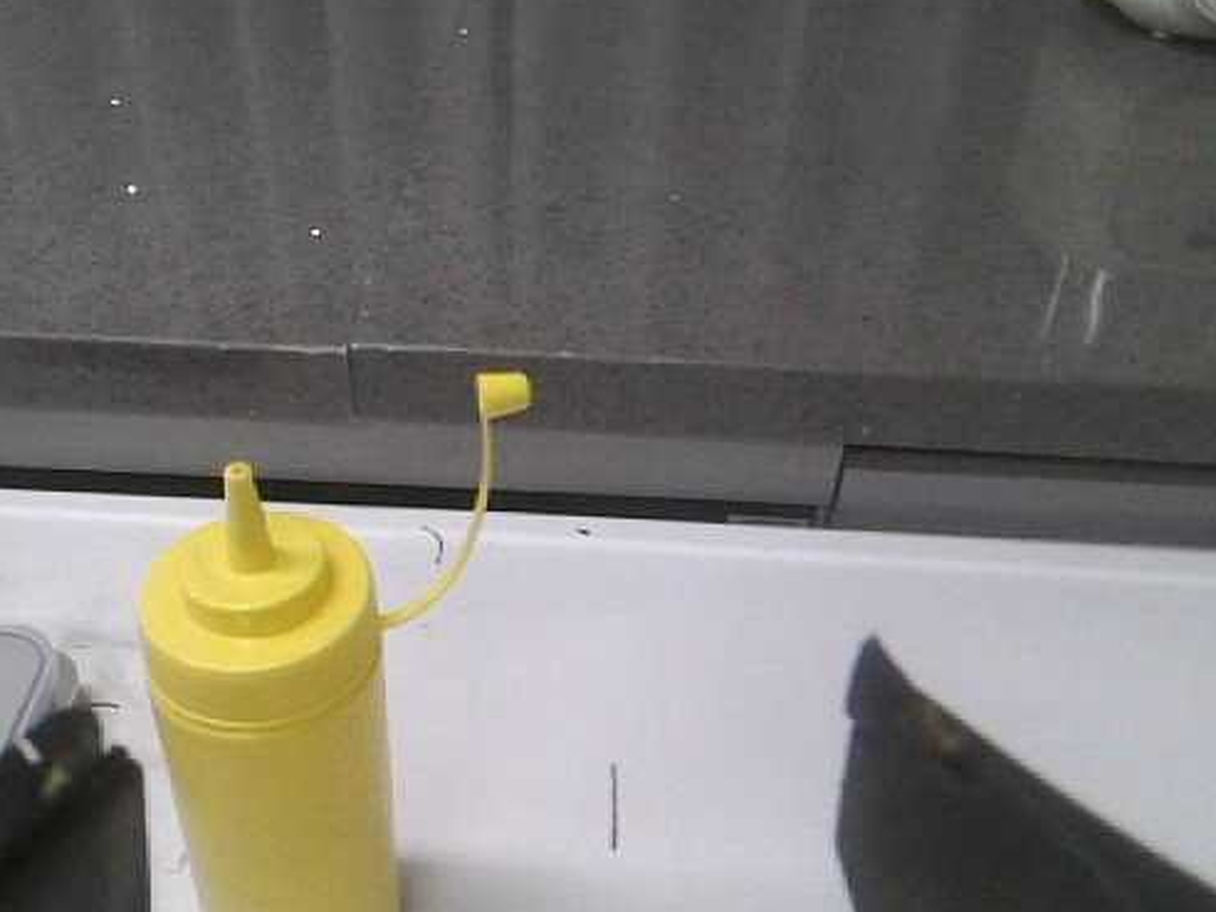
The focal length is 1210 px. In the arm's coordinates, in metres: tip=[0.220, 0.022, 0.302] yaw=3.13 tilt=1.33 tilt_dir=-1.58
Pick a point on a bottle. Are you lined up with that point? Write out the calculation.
Bottle: pixel (260, 616)
Going straight down, the gripper lands: below the image
Error right in the image ≈ -0.056 m
Error up in the image ≈ 0.138 m
Image right, in the arm's axes = (cos(yaw), sin(yaw)) = (cos(3.13), sin(3.13)) = (-1.000, 0.012)
Image up, in the arm's axes = (-sin(yaw), cos(yaw)) = (-0.012, -1.000)
Move = error right × image right + error up × image up = -0.056 × (-1.000, 0.012) + 0.138 × (-0.012, -1.000) = (0.054, -0.139) m
Goal = tip + move = (0.220, 0.022) + (0.054, -0.139) = (0.274, -0.117) m
Distance to move = √(0.054² + (-0.139)²) = 0.149 m
Lined up (within 0.02 m)? 0.149 ≥ 0.02, so no
